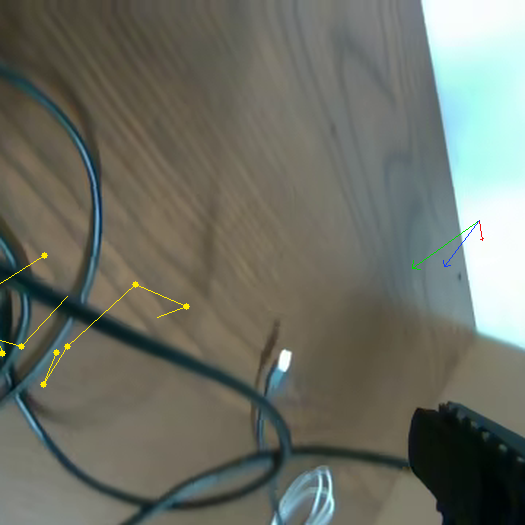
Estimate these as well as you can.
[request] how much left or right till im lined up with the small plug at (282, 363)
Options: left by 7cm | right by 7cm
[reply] right by 7cm
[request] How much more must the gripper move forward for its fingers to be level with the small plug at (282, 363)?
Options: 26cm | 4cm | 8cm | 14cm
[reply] 26cm
